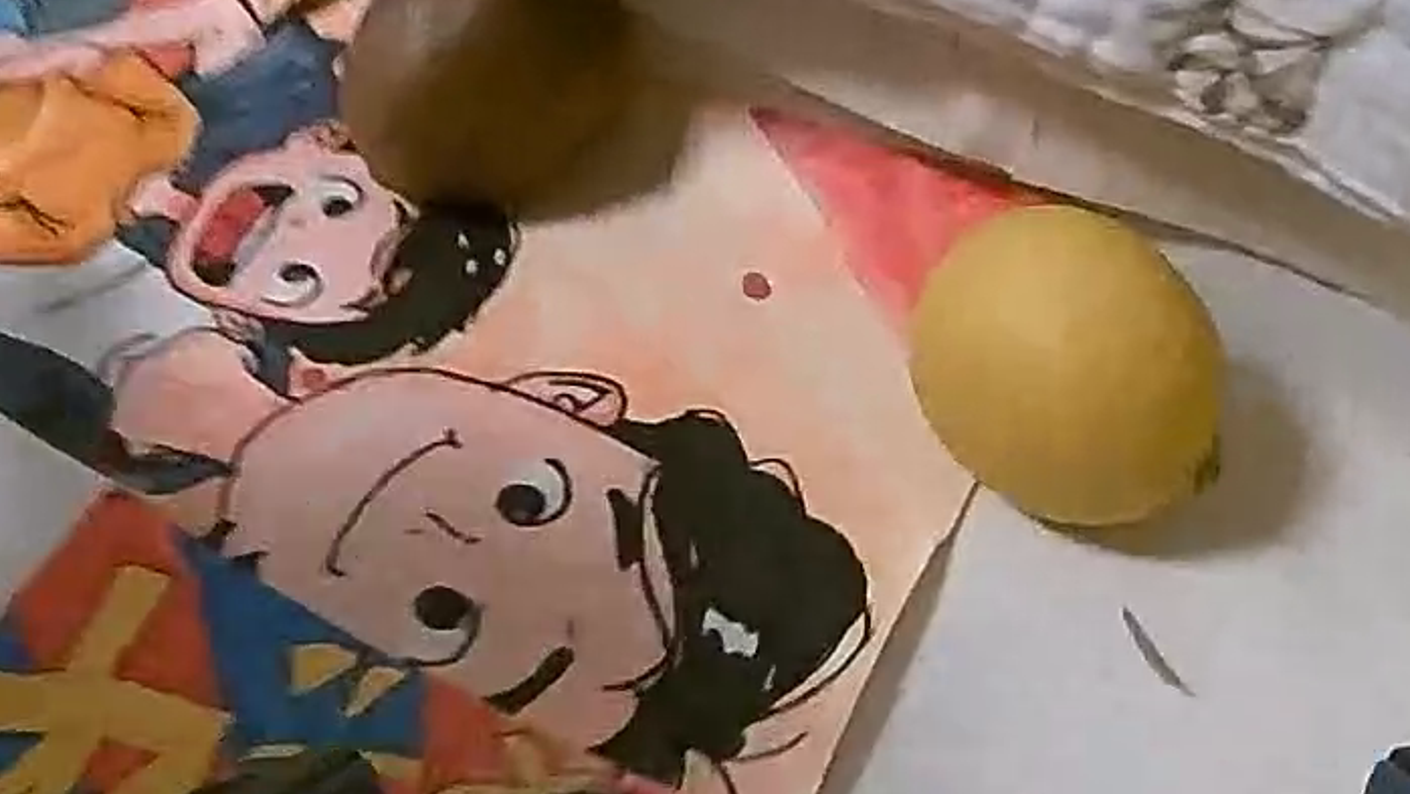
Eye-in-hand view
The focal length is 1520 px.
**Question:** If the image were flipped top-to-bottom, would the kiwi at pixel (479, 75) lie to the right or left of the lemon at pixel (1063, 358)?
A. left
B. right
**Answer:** A

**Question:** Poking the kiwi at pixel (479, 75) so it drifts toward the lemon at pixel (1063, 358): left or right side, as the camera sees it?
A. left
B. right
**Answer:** A

